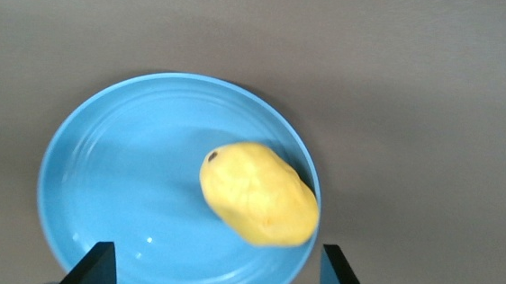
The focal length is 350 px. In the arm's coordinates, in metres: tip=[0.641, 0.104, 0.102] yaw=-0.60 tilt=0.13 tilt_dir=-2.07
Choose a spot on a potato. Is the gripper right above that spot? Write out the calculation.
Potato: pixel (259, 193)
Going straight down, the gripper lands at: (224, 202)
Gap right in the picture ≈ 0.021 m
Gap up in the picture ≈ 0.006 m
Picture right, in the arm's axes = (cos(yaw), sin(yaw)) = (cos(-0.60), sin(-0.60)) = (0.825, -0.565)
Picture up, in the arm's axes = (-sin(yaw), cos(yaw)) = (0.565, 0.825)
Move = gap right × picture right + gap up × picture up = 0.021 × (0.825, -0.565) + 0.006 × (0.565, 0.825) = (0.021, -0.007) m
Target = tip + move = (0.641, 0.104) + (0.021, -0.007) = (0.662, 0.097) m
Length of the move = √(0.021² + (-0.007)²) = 0.022 m
Lined up (within 0.02 m)? 0.022 ≥ 0.02, so no
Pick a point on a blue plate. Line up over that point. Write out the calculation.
Blue plate: pixel (108, 177)
Going straight down, the gripper lands at: (224, 202)
Gap right in the picture ≈ -0.088 m
Gap up in the picture ≈ -0.001 m
Picture right, in the arm's axes = (cos(yaw), sin(yaw)) = (cos(-0.60), sin(-0.60)) = (0.825, -0.565)
Picture up, in the arm's axes = (-sin(yaw), cos(yaw)) = (0.565, 0.825)
Move = gap right × picture right + gap up × picture up = -0.088 × (0.825, -0.565) + (-0.001) × (0.565, 0.825) = (-0.073, 0.049) m
Target = tip + move = (0.641, 0.104) + (-0.073, 0.049) = (0.568, 0.153) m
Length of the move = √((-0.073)² + 0.049²) = 0.088 m
Lined up to begin with (within 0.02 m)? 0.088 ≥ 0.02, so no
